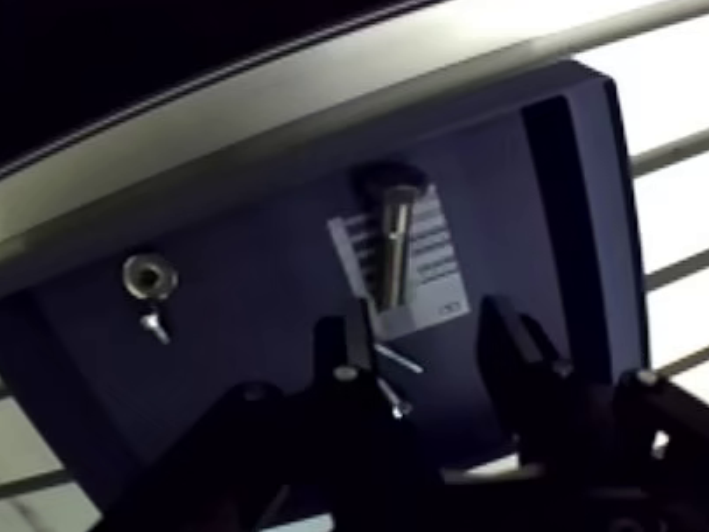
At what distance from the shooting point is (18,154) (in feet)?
0.65

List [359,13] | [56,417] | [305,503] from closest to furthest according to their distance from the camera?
1. [359,13]
2. [56,417]
3. [305,503]

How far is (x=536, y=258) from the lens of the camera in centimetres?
22.5

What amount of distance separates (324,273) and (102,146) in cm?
8.3

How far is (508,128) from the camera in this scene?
0.20m

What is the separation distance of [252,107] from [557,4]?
0.10 meters

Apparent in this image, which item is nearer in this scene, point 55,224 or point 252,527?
point 252,527

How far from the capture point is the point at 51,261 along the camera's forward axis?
0.18 metres

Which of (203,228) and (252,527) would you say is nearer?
(252,527)

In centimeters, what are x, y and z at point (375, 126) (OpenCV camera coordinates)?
(0.6, -4.0, 19.3)

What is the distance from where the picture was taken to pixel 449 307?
0.23 metres

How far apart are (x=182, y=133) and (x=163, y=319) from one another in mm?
64

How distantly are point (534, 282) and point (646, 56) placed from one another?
8.7 centimetres

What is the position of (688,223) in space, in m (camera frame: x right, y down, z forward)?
(0.128, -0.016, 0.233)

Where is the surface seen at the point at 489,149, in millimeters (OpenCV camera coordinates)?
(42, -36, 205)

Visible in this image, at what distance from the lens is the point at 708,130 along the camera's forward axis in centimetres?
22.2

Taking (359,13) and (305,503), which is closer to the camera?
(359,13)

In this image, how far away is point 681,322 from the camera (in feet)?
0.84

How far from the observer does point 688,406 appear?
0.409ft

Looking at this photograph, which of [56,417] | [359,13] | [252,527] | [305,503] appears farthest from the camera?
[305,503]

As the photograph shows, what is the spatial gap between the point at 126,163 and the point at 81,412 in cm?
9.3

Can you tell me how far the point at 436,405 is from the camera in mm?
249

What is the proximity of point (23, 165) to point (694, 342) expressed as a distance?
0.27 metres
